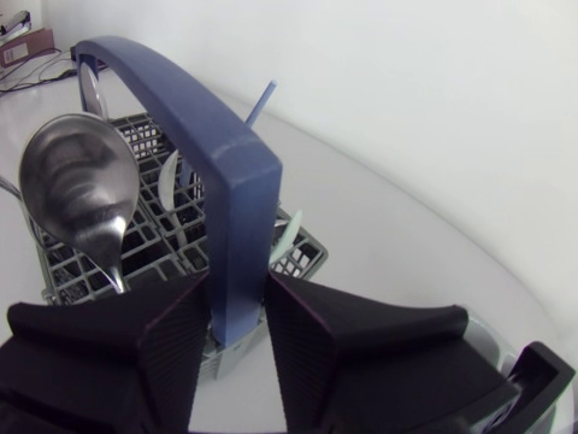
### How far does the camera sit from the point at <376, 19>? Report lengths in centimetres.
33.5 cm or so.

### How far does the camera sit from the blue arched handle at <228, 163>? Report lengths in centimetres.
5.7 cm or so.

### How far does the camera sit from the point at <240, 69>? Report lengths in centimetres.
52.7 cm or so.

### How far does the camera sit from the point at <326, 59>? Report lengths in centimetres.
42.2 cm or so.

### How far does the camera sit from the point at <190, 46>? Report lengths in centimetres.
56.1 cm or so.

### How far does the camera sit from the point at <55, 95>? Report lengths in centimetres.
45.8 cm or so.

